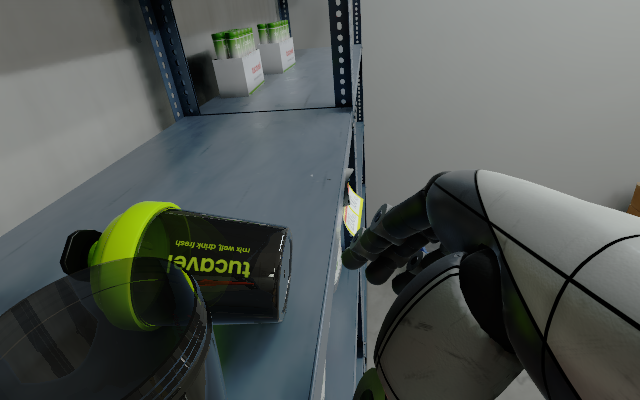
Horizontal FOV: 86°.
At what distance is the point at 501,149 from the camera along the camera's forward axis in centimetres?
213.9

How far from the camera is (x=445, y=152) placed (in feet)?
7.191

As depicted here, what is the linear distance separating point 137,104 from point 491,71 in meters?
1.866

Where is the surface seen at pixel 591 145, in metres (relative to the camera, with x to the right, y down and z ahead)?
(1.629, -0.327, 2.063)

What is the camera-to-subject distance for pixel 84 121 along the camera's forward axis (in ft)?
2.009

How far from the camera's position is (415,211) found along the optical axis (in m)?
0.148

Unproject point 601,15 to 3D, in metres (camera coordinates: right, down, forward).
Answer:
(1.421, -0.931, 1.735)

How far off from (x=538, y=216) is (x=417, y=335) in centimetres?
3.8

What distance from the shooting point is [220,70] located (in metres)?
0.919

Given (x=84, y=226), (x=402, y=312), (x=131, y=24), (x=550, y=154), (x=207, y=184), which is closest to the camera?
(x=402, y=312)

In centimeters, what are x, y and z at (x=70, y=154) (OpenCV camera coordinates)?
(-42.3, -7.7, 58.3)

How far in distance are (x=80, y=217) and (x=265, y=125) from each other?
1.219 feet

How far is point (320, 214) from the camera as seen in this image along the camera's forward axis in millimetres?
388

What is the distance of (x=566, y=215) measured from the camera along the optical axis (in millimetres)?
70

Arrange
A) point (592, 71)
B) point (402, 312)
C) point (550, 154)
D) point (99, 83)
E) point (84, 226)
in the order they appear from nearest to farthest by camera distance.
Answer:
point (402, 312) → point (84, 226) → point (99, 83) → point (592, 71) → point (550, 154)

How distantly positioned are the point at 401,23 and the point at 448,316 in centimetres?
207.3

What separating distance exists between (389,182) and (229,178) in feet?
6.398

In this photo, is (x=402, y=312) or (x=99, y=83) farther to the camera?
(x=99, y=83)

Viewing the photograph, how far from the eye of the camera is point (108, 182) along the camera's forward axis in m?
0.520

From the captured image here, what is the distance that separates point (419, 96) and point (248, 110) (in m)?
1.493

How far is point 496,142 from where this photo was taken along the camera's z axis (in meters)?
2.121

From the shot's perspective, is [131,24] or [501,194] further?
[131,24]

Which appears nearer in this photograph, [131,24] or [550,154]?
[131,24]
